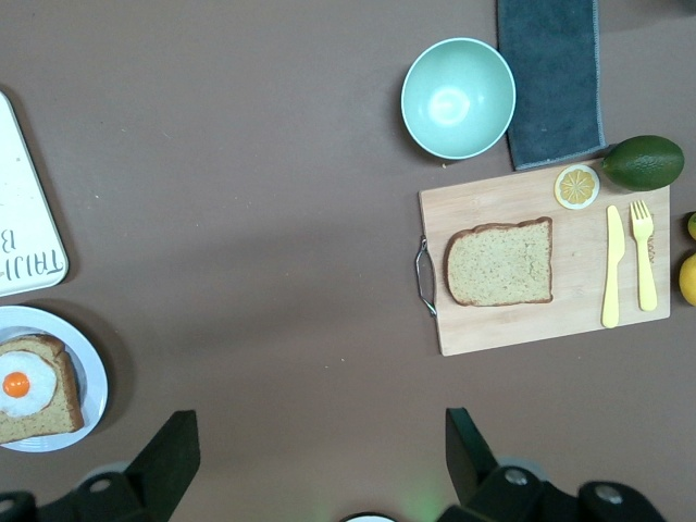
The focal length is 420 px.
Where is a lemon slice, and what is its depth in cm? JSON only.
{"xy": [576, 189], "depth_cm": 54.9}
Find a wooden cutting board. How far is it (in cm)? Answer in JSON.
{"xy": [516, 198], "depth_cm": 55.5}
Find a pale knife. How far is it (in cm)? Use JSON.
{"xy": [614, 227], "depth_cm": 56.3}
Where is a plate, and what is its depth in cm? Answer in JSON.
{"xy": [17, 320], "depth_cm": 56.4}
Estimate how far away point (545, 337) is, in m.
0.599
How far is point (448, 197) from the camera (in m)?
0.554
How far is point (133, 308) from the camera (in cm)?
59.0
